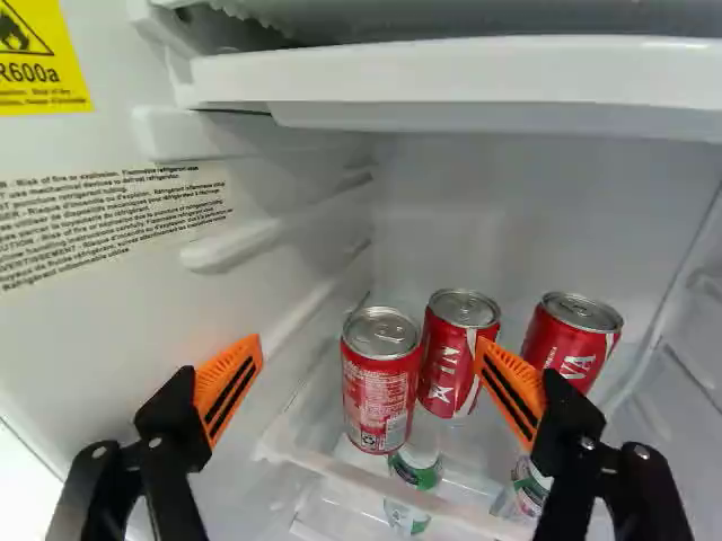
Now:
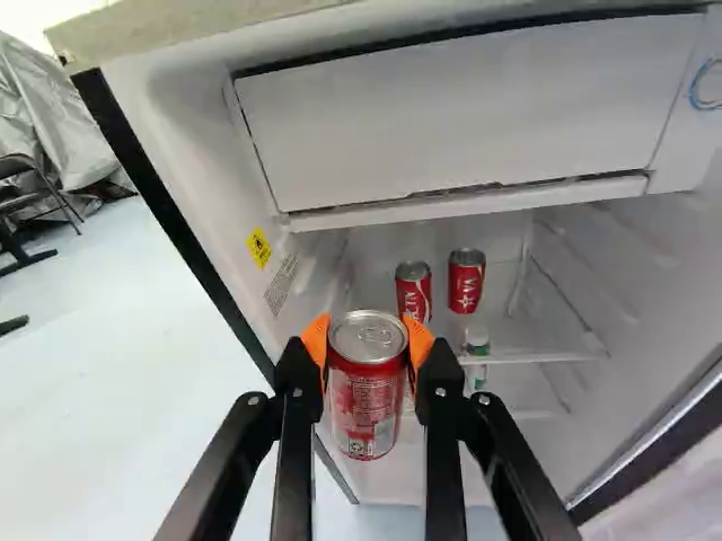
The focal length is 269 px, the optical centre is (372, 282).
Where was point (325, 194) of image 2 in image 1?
out of view
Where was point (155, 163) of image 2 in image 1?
out of view
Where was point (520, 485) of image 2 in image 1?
on the gripper
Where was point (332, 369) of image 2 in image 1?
moved
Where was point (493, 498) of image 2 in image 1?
on the gripper
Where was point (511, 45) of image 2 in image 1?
out of view
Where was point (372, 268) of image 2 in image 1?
[397, 295]
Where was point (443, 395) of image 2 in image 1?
on the gripper
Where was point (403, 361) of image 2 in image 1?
moved
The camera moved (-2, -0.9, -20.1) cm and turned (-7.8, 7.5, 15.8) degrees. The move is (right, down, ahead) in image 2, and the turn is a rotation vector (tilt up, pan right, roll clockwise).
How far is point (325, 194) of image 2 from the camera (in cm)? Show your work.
Match in image 1: out of view, so can't triangulate
Estimated depth: about 24.8 cm
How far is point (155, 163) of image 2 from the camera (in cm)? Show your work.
Match in image 1: out of view, so can't triangulate
Estimated depth: about 16.0 cm
